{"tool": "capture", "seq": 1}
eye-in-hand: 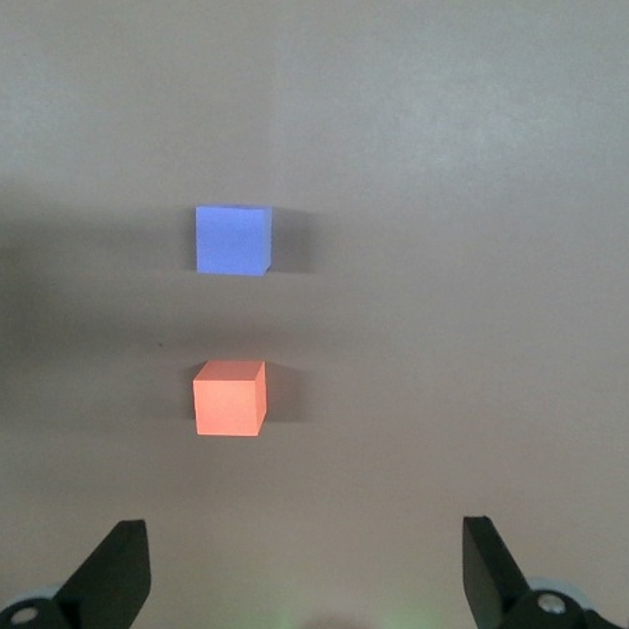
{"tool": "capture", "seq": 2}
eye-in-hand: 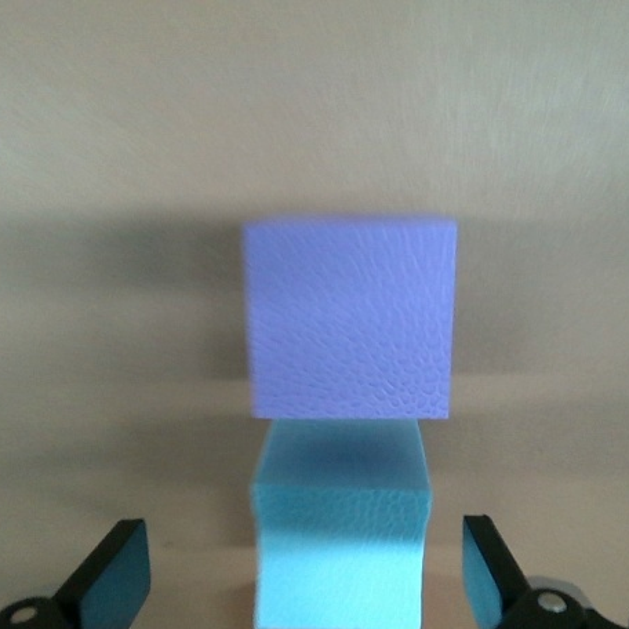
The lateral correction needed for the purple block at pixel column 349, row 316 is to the right.
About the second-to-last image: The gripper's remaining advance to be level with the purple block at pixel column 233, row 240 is 32.8 cm.
